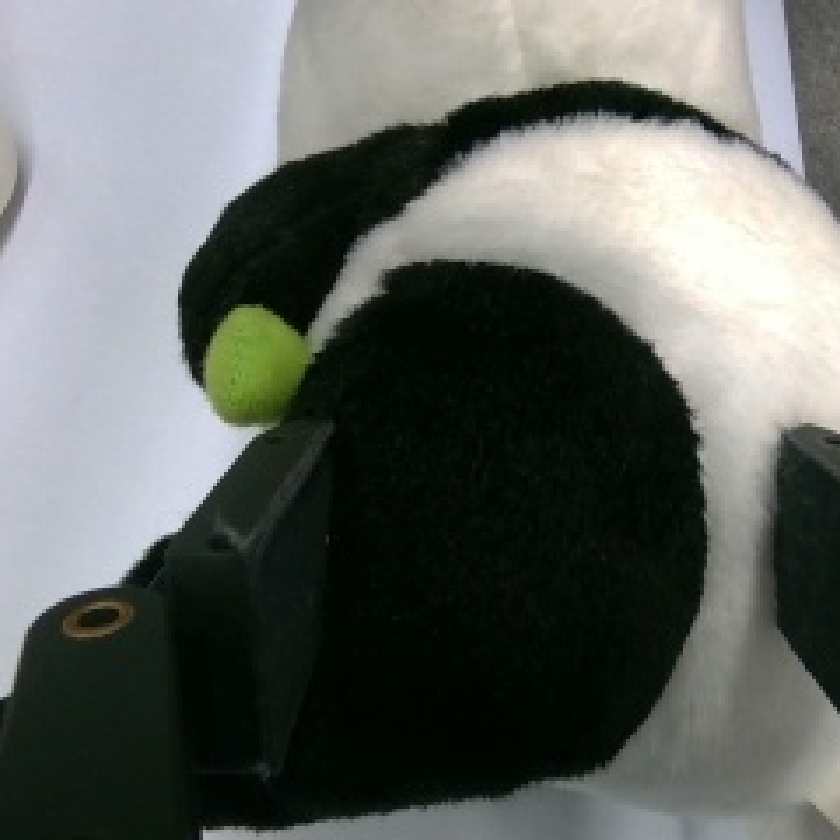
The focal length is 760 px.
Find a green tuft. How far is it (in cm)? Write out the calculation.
Position in the image: (257, 365)
Edges: (210, 347), (295, 389)
Span in pixels = sqrt((295 - 210)^2 + (389 - 347)^2) = 95 px
Physical span ≈ 1.5 cm
Distance from the camera = focal length * physical span / span in pixels = 760 * 1.5 / 95 = 12.0 cm
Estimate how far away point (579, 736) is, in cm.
11.4
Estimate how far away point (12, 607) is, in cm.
23.4
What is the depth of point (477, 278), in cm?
12.5
